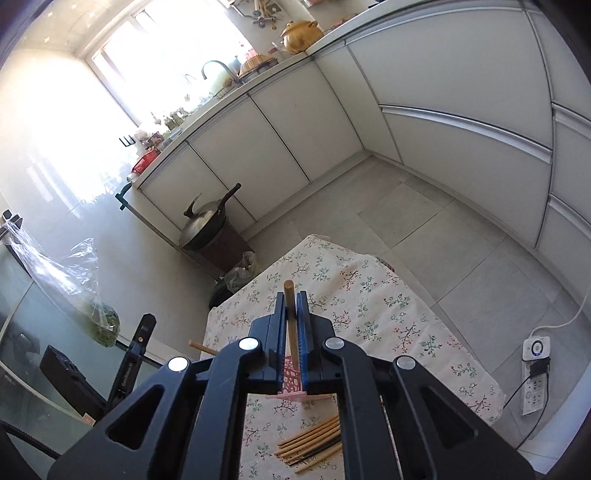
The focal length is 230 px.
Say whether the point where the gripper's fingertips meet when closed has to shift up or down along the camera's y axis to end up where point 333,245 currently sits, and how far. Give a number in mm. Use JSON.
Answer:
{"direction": "up", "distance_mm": 32}

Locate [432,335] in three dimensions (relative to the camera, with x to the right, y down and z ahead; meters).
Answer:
(0.246, 0.159, 0.321)

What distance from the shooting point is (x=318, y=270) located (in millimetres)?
580

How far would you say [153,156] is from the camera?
1120 mm

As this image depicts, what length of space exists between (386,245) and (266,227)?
0.81m

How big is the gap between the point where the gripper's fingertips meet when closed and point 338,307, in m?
0.38

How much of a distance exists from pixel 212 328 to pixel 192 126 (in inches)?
38.12

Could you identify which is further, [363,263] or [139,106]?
[139,106]

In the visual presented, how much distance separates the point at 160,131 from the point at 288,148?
107.9cm

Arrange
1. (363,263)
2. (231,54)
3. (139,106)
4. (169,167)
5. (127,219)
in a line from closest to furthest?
(363,263) → (127,219) → (169,167) → (231,54) → (139,106)

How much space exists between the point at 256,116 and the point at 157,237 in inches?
32.29

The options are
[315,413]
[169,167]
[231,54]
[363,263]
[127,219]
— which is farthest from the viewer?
[231,54]

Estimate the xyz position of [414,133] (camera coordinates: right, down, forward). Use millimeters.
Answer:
(467, -422, 704)

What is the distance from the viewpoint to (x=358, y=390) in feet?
0.19

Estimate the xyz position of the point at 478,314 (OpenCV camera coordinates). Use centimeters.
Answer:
(53.9, 20.3, 46.7)

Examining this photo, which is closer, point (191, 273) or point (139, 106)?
point (191, 273)

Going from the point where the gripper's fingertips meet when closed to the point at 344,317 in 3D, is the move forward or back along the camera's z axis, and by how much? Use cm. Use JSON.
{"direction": "forward", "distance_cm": 32.6}

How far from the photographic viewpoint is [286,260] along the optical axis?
0.67m

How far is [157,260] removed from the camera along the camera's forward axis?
0.96 m

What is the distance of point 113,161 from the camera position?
0.95 m

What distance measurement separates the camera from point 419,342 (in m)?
0.33

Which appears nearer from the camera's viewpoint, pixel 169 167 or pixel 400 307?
pixel 400 307

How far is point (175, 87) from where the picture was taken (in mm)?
1281

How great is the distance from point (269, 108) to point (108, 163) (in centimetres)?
94.2

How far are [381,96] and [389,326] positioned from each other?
828mm

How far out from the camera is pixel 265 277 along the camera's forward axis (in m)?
0.68

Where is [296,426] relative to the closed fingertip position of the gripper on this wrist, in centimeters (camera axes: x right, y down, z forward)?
(0.8, 31.6, 20.6)
